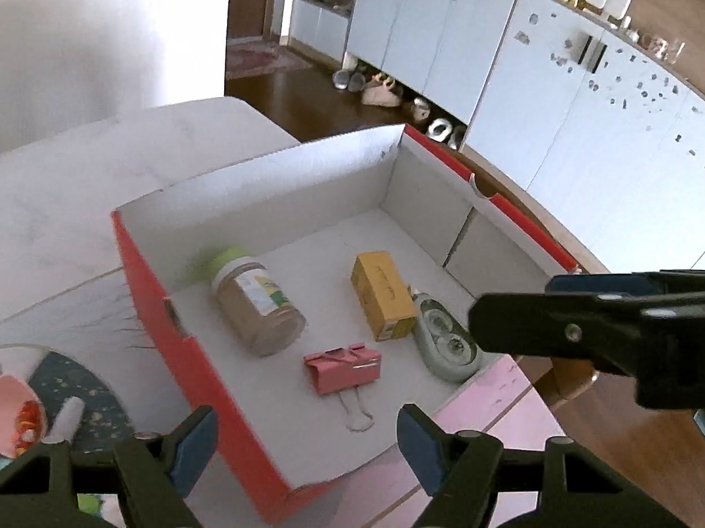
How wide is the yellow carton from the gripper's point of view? 1.7 in
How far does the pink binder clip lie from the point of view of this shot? 11.9 in
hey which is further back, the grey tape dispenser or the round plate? The grey tape dispenser
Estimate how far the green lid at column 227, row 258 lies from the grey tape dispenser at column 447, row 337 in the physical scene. 7.5 in
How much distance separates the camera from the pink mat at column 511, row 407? 13.1 in
